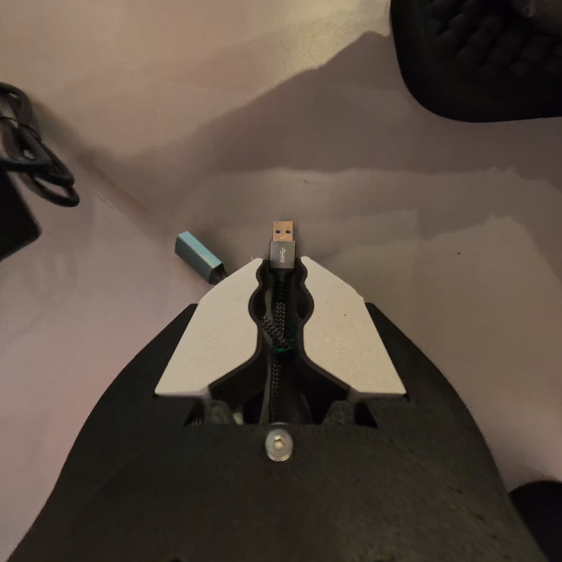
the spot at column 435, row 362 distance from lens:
5.8 in.
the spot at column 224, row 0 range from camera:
6.4 in.
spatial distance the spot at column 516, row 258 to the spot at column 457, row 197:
2.2 in.
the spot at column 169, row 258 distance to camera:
5.8 in.
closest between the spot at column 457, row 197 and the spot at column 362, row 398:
The spot at column 362, row 398.
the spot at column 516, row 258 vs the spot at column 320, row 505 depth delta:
4.5 in.
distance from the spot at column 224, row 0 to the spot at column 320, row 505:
10.5 in.
